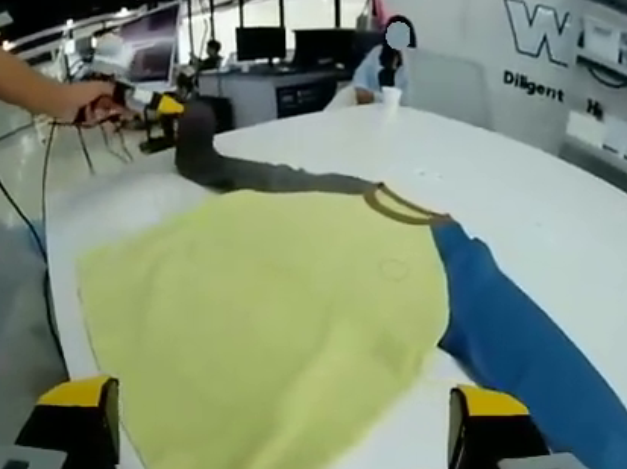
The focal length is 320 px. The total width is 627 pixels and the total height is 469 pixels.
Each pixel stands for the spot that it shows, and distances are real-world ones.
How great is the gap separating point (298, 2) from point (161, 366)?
4.660 meters

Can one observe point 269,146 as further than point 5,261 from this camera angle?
Yes

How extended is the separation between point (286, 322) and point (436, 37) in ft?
9.148

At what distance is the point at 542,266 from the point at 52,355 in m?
0.573

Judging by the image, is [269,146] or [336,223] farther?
[269,146]

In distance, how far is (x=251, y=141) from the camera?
0.698 m

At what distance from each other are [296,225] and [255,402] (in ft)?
0.770

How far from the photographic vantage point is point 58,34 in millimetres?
3728

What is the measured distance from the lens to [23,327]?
0.699ft

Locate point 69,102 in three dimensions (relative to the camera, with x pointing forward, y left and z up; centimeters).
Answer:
(36.9, 38.1, 21.6)

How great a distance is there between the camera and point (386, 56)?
1.909 metres

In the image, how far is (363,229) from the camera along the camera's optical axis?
0.393 m

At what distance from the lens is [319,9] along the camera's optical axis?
340.6 cm

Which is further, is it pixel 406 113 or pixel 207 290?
pixel 406 113

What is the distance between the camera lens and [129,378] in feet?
0.680

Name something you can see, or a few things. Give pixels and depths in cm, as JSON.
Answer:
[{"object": "yellow-bodied garment", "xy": [275, 331], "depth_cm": 26.1}]

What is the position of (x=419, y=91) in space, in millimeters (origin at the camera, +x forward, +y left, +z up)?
(1170, -445, 576)

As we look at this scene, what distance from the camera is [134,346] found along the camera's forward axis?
0.234 metres
